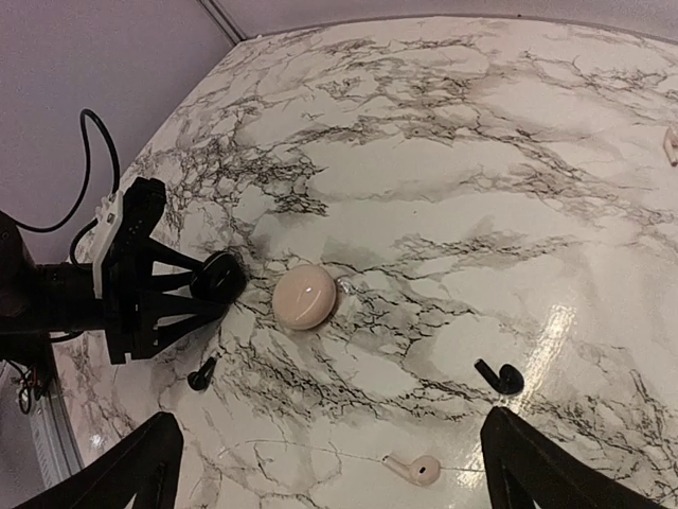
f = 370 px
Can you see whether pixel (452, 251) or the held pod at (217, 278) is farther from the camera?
the held pod at (217, 278)
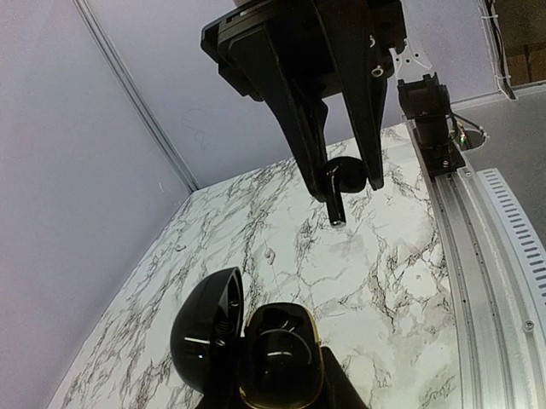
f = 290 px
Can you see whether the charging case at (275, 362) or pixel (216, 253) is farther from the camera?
pixel (216, 253)
